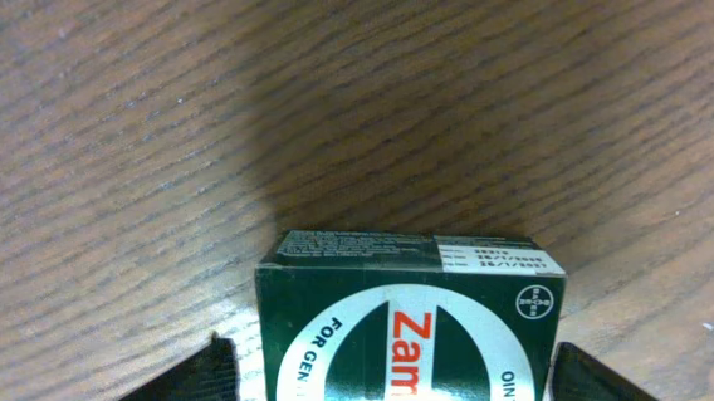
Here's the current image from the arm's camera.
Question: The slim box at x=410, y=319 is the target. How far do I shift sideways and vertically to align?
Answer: You'd go 0 cm to the right and 2 cm up.

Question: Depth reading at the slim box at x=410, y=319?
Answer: It's about 8 cm away.

